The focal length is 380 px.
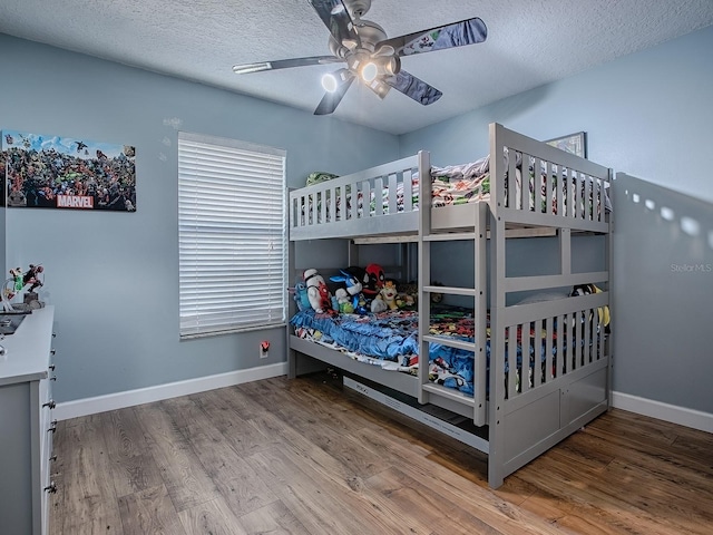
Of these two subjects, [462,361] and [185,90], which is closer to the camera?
[462,361]

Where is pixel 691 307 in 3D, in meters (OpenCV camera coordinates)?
(2.10, 0.25, 2.37)

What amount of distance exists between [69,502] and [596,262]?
3425mm

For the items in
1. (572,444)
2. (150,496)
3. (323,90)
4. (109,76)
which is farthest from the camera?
(323,90)

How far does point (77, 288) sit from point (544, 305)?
2945 millimetres

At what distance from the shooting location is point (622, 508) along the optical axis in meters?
1.63

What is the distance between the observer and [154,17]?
214 cm

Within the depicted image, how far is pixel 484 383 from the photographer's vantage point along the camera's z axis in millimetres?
1804

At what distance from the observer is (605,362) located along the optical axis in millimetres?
2615

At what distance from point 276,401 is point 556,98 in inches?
125

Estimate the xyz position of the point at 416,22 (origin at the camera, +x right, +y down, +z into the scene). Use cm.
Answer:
(35, -142, 220)

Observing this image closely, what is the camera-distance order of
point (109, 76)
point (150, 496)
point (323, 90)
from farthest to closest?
point (323, 90) → point (109, 76) → point (150, 496)

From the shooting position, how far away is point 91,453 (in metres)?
2.13

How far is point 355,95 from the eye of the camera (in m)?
3.23

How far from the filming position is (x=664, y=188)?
2.45 meters

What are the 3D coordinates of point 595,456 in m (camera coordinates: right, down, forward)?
(1.30, 1.03, 2.06)

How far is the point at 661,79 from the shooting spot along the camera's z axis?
2.44 meters

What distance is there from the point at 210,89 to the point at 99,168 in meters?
1.06

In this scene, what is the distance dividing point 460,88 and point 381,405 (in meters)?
2.59

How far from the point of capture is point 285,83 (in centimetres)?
299

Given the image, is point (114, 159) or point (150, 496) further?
point (114, 159)

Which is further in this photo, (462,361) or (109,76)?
(109,76)

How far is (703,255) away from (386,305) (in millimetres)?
2155
